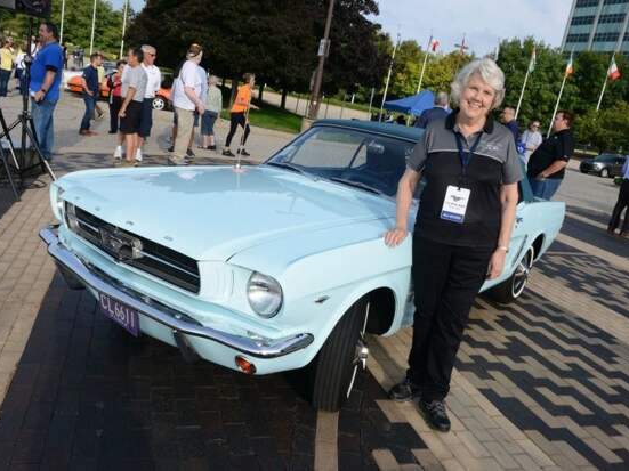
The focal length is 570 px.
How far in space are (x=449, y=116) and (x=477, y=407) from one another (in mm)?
1918

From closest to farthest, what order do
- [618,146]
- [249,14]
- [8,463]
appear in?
[8,463] → [249,14] → [618,146]

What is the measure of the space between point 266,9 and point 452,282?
31.5 m

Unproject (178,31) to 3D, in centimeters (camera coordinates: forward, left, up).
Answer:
(3142, 749, 1127)

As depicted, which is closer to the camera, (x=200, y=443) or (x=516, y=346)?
(x=200, y=443)

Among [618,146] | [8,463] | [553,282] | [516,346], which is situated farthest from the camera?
[618,146]

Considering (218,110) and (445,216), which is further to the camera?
(218,110)

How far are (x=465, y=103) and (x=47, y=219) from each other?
510cm

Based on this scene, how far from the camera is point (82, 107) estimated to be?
1890 cm

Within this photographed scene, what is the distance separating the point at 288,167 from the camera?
177 inches

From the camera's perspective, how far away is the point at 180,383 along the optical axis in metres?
3.42

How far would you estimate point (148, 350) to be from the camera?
379 centimetres

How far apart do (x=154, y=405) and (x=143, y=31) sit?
36201 millimetres

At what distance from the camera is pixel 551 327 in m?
5.55

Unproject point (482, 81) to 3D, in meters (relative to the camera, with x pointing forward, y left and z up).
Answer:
(2.97, -0.87, 0.80)

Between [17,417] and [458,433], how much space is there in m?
2.43

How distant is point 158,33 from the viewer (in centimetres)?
3395

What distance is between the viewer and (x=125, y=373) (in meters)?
3.45

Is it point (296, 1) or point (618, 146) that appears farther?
point (618, 146)

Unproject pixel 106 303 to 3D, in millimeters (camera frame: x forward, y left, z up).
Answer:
(3006, 1097, -362)

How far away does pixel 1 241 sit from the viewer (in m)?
5.45

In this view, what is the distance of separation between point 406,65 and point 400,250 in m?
67.6

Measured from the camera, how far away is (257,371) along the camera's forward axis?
266 cm
